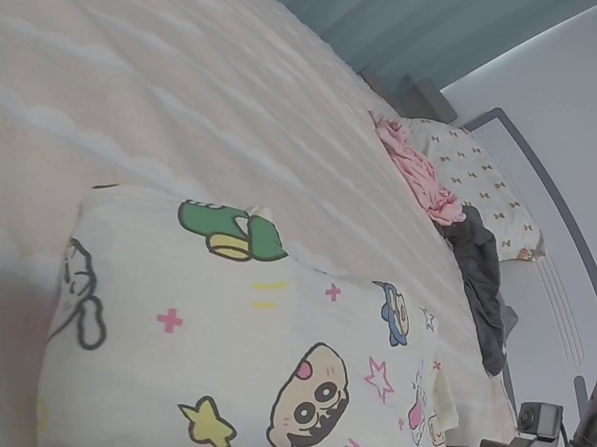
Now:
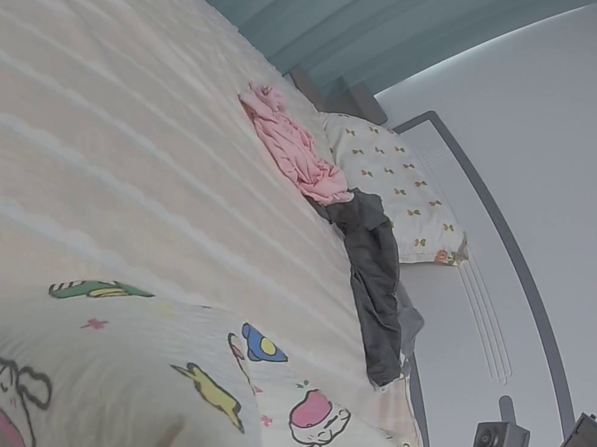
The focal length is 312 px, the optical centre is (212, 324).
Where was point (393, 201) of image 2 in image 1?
[481, 206]
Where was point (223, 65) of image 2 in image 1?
[356, 102]
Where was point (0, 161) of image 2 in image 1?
[362, 261]
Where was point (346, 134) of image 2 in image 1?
[432, 141]
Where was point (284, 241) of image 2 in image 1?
[439, 272]
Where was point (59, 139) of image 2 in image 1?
[367, 231]
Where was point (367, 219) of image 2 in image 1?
[477, 237]
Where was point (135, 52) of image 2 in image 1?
[334, 116]
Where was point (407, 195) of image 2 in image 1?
[491, 198]
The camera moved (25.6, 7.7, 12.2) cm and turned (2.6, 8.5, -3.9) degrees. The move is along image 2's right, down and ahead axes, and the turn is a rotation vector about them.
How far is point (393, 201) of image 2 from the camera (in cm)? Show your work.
Match in image 1: (481, 206)
Lens distortion: too large to triangulate
Depth ≈ 86.2 cm
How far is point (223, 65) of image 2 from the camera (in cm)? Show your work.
Match in image 1: (356, 102)
Lens distortion: too large to triangulate
Depth ≈ 54.7 cm
